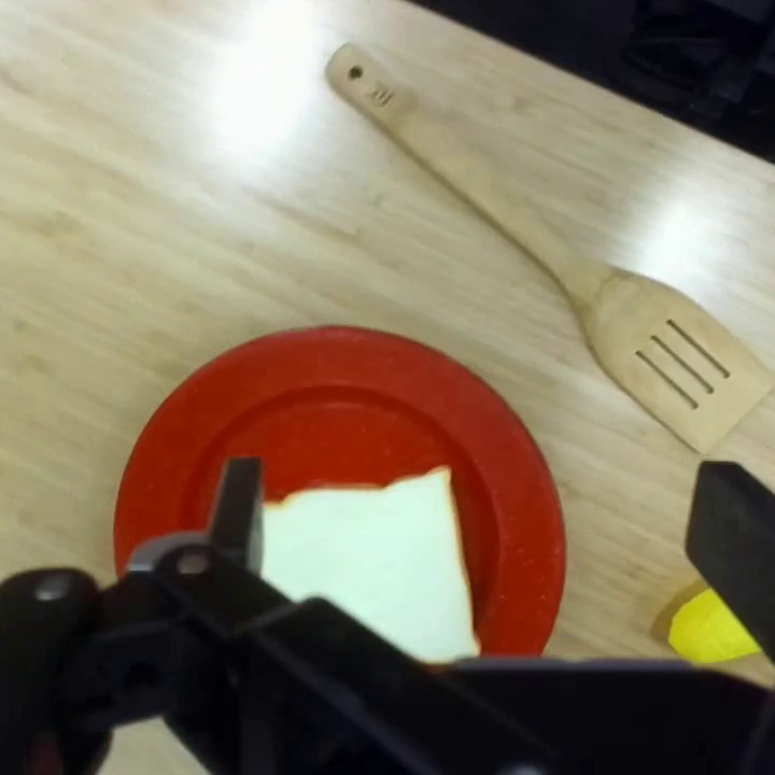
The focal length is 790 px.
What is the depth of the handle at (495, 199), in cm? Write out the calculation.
Real span ≈ 19.6 cm
Edges: (334, 53), (597, 291)
Span in pixels = sqrt((597 - 334)^2 + (291 - 53)^2) = 355 px
Depth = focal length * real span / span in pixels = 790 * 19.6 / 355 = 43.6 cm
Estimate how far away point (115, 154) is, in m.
0.465
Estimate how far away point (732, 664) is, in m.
0.459
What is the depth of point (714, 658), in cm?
43.5
